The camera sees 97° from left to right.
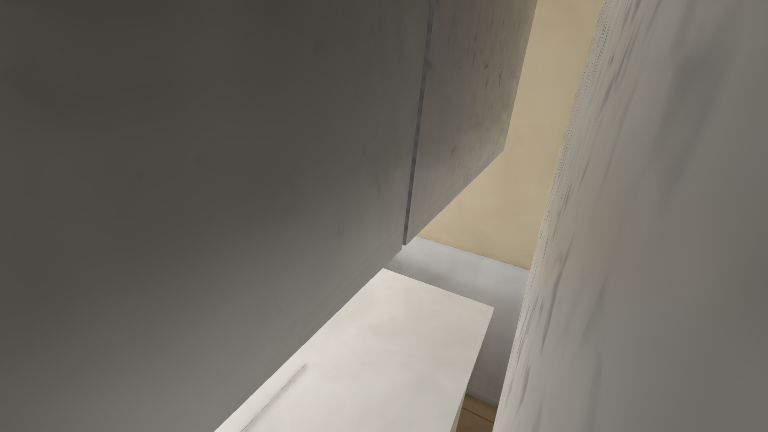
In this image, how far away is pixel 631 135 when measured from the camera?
73mm

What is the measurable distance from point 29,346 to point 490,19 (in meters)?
0.773

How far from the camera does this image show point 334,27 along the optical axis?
0.267 meters

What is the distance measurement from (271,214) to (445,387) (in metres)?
1.142

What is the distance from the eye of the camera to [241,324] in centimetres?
25.9

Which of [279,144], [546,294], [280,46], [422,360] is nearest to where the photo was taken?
[546,294]

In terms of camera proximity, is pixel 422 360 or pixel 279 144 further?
pixel 422 360

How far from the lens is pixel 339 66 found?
0.936 ft

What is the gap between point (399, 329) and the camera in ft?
4.688

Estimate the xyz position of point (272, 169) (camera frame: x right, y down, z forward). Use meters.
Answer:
(-0.080, -0.033, 0.247)

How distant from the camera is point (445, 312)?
5.097ft

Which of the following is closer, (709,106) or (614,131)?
(709,106)

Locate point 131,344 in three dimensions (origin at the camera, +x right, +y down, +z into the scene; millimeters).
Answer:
(-137, 70, 186)

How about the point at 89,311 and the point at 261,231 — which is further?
the point at 261,231

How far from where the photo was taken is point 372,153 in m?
0.376

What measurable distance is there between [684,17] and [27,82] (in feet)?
0.634

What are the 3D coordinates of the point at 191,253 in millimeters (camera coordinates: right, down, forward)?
(-115, 22, 204)

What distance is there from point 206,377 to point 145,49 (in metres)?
0.208

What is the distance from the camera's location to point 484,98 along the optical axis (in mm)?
801

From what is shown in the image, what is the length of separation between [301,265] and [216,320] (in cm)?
8.9

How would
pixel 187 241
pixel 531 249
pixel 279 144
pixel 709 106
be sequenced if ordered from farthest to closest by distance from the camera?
1. pixel 531 249
2. pixel 279 144
3. pixel 187 241
4. pixel 709 106

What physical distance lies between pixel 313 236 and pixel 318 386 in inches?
39.86

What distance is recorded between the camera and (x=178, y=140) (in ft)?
0.591
